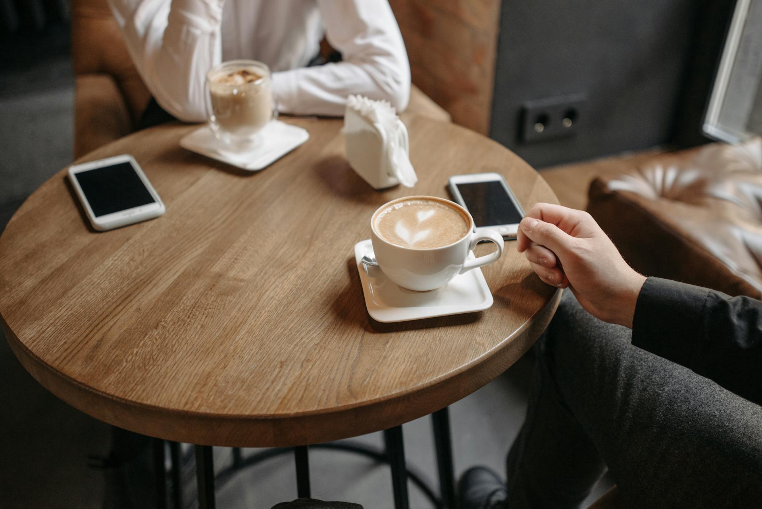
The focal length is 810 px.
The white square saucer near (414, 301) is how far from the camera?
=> 76.8 cm
